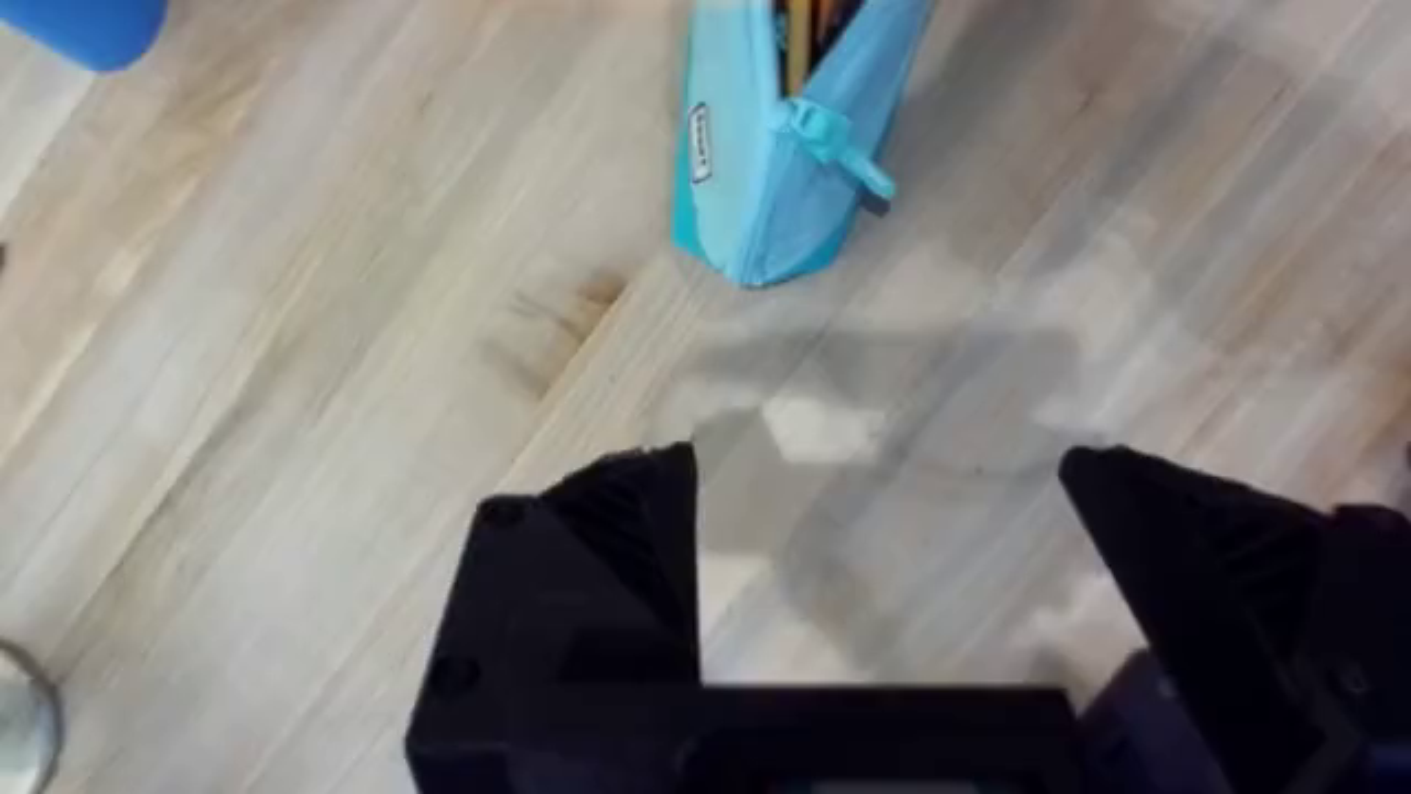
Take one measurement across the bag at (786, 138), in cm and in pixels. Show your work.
Actual size ≈ 8.7 cm
Opposite edges: (682, 128), (880, 147)
Size in the image = sqrt((880 - 682)^2 + (147 - 128)^2) = 199 px
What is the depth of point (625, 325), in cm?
40.0
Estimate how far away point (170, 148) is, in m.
0.442
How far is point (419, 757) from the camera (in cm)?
10.7
